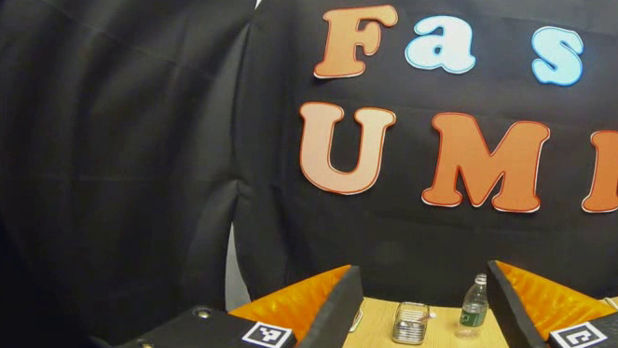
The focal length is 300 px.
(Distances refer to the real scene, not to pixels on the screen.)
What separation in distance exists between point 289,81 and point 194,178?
0.495 metres

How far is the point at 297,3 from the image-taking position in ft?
3.205

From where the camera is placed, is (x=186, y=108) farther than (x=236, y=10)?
No

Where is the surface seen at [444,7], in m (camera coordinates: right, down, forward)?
(0.407, -0.615, 0.754)

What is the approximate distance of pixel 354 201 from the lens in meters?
0.944

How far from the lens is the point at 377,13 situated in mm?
845

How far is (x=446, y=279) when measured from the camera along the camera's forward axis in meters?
0.838

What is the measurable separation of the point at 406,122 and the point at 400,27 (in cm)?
36.6

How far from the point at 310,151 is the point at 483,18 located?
76.0 centimetres

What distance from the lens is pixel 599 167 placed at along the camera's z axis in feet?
1.904

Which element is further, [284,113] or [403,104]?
[284,113]

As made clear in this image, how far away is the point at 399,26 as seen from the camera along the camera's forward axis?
82.7 cm

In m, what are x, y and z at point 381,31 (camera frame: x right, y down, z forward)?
(0.213, -0.528, 0.852)

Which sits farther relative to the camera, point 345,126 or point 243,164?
point 243,164

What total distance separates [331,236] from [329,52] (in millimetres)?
696

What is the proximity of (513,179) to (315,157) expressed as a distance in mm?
626

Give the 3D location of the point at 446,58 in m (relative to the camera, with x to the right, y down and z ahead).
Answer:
(0.412, -0.404, 0.778)

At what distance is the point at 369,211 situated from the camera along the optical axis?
92.6 centimetres

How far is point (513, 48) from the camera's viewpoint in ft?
2.208

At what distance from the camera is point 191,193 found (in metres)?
0.876

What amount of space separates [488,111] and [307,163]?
610 mm
